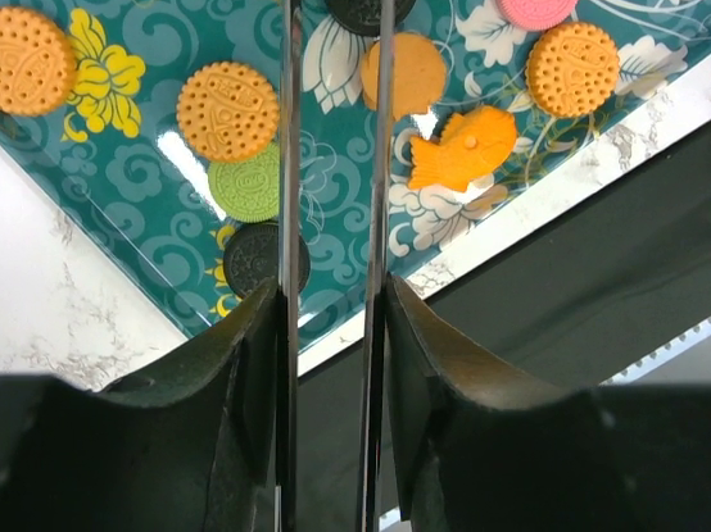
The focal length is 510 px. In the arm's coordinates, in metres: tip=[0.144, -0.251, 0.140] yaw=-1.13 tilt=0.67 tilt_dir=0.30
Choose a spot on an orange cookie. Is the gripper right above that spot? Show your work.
Orange cookie: at (18, 57)
Where the gripper would land: (306, 210)
Error right in the picture ≈ -0.131 m
Error up in the picture ≈ 0.077 m
Picture right, in the arm's axes = (cos(yaw), sin(yaw)) = (cos(-1.13), sin(-1.13)) = (0.427, -0.904)
Picture up, in the arm's axes = (-sin(yaw), cos(yaw)) = (0.904, 0.427)
Move = error right * picture right + error up * picture up = -0.131 * (0.427, -0.904) + 0.077 * (0.904, 0.427) = (0.014, 0.151) m
Goal = tip + move = (0.144, -0.251) + (0.014, 0.151) = (0.158, -0.100) m
Length of the move = sqrt(0.014^2 + 0.151^2) = 0.152 m
Lined up (within 0.02 m)? 0.152 >= 0.02, so no
